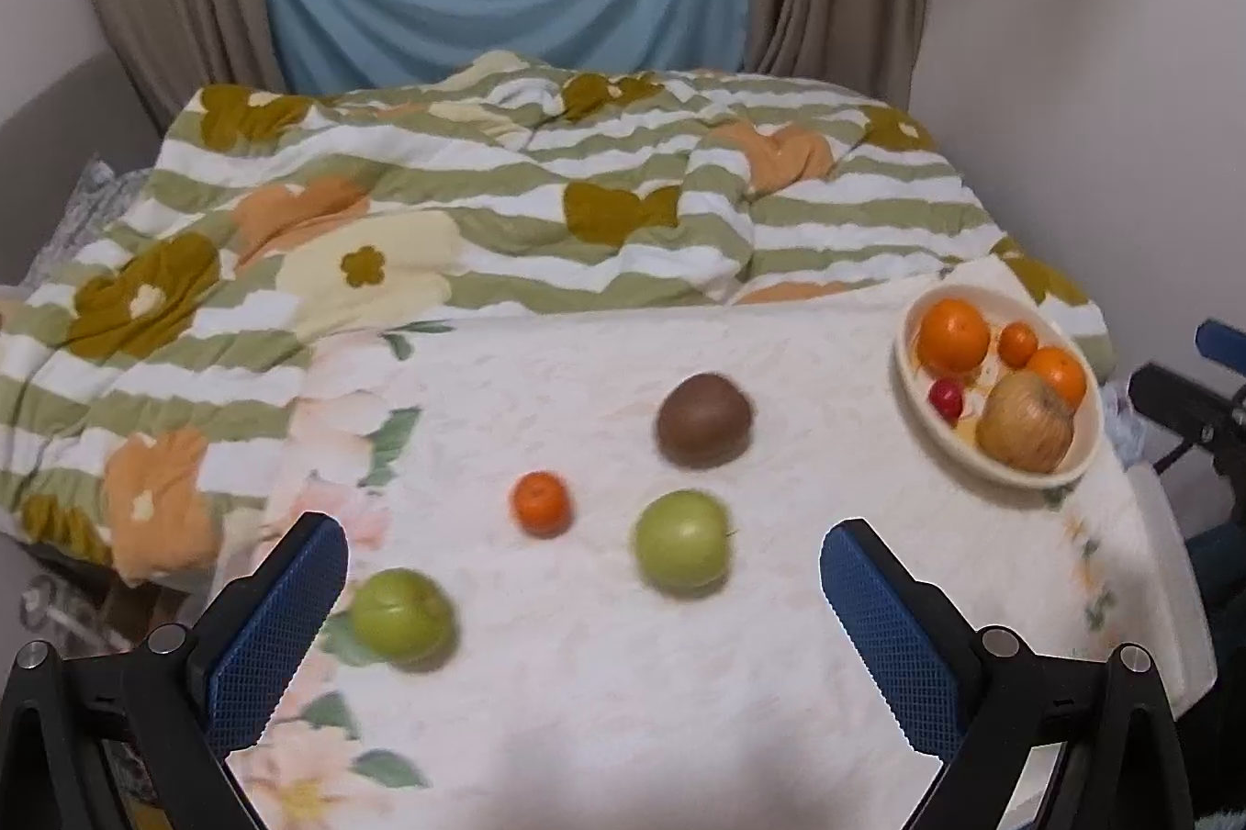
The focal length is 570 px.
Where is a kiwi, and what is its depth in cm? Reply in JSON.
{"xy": [703, 419], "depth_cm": 33.2}
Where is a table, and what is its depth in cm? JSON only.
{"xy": [591, 807], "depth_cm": 21.6}
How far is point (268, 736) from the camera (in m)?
0.233
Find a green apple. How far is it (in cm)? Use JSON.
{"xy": [680, 538], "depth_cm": 27.1}
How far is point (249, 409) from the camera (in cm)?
62.4
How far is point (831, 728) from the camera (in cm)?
23.2
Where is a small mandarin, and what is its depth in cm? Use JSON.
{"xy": [541, 504], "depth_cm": 30.9}
